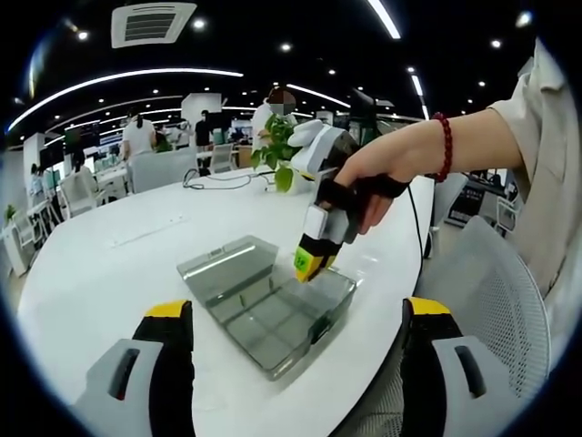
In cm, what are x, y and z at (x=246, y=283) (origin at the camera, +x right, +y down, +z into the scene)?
(-6.5, 8.7, 23.9)

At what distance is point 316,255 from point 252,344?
0.435ft

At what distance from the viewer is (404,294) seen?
0.846 ft

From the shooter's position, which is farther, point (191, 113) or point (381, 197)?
point (191, 113)

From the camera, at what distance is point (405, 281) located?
286mm

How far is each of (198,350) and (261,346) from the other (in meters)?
0.078

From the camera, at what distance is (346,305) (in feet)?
0.739

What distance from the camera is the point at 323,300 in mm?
258

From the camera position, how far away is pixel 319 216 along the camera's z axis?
0.601ft

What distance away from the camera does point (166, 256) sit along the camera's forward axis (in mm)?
332

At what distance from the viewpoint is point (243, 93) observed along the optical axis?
4.878m

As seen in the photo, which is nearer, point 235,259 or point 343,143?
point 343,143

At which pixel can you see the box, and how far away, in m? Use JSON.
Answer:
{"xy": [272, 355], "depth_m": 0.176}

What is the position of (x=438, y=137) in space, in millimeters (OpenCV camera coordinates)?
(132, -74, 128)

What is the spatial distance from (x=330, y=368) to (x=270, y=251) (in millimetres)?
212

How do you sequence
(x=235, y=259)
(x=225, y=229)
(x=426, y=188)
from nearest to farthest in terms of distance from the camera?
(x=235, y=259), (x=225, y=229), (x=426, y=188)

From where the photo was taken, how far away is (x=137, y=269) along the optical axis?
0.277 m

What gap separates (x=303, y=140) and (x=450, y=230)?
2.814m
